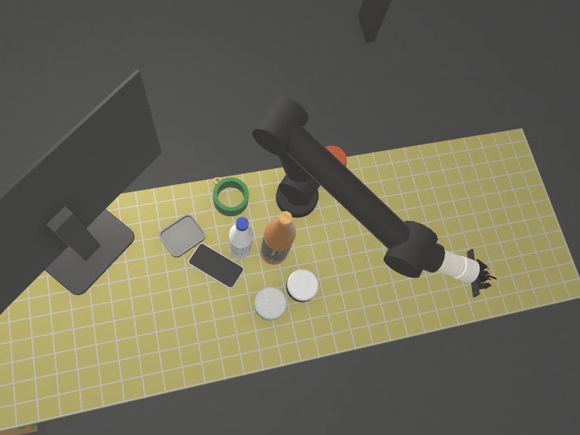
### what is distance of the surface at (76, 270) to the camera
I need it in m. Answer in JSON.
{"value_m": 1.38}

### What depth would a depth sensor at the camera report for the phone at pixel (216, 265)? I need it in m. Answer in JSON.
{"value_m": 1.43}

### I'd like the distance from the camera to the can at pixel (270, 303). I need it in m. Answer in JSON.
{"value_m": 1.39}

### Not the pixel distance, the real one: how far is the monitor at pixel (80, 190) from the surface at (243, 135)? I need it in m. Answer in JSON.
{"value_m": 1.43}

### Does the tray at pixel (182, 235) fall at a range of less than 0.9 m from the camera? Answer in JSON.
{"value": false}

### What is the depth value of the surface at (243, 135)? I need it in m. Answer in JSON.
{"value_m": 2.54}

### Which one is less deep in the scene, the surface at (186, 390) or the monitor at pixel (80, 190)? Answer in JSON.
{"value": "monitor at pixel (80, 190)"}

